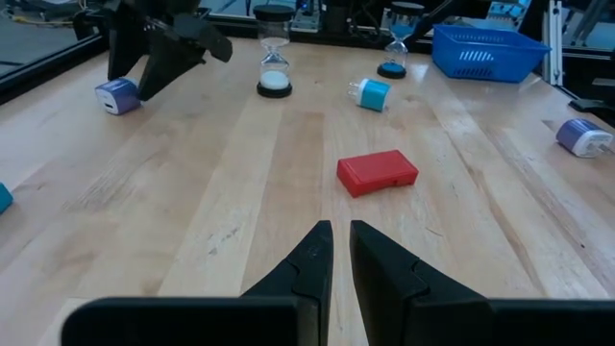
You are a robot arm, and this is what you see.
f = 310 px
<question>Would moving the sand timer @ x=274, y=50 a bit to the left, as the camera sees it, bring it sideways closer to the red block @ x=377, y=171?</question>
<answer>no</answer>
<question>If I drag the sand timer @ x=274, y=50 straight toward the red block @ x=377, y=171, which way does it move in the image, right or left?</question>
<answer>right</answer>
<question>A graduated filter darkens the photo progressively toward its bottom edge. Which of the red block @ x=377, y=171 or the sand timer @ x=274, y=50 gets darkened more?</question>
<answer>the red block</answer>
